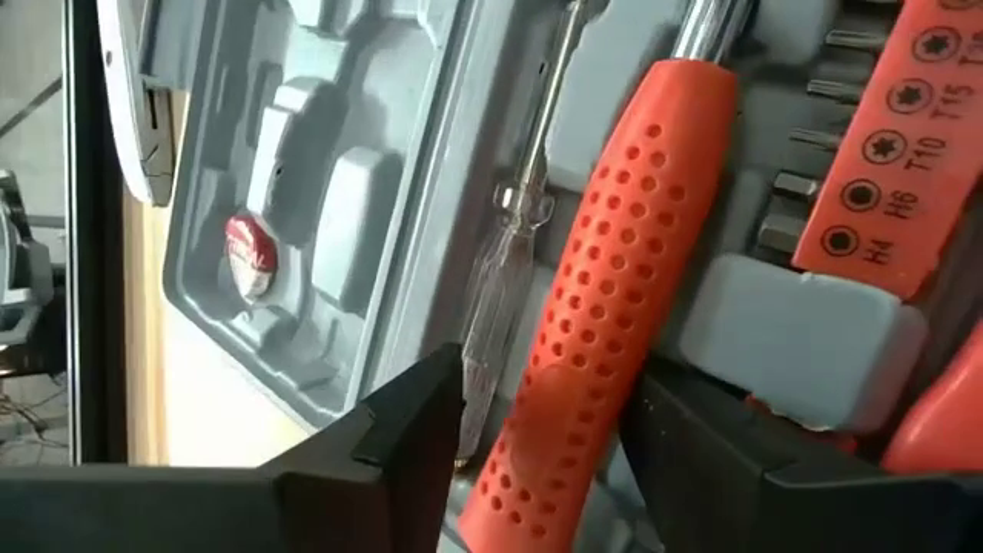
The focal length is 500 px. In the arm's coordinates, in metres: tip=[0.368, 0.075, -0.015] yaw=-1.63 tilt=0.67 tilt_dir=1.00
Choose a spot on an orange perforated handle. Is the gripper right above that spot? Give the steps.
Orange perforated handle: at (616, 307)
Going straight down, the gripper lands at: (541, 368)
Offset right in the picture: about 0.022 m
Offset up in the picture: about 0.015 m
Picture right, in the arm's axes = (cos(yaw), sin(yaw)) = (cos(-1.63), sin(-1.63)) = (-0.059, -0.998)
Picture up, in the arm's axes = (-sin(yaw), cos(yaw)) = (0.998, -0.059)
Move = offset right * picture right + offset up * picture up = 0.022 * (-0.059, -0.998) + 0.015 * (0.998, -0.059) = (0.014, -0.023) m
Goal = tip + move = (0.368, 0.075) + (0.014, -0.023) = (0.382, 0.052) m
Length of the move = sqrt(0.014^2 + (-0.023)^2) = 0.027 m
Lined up (within 0.02 m)? 0.027 >= 0.02, so no
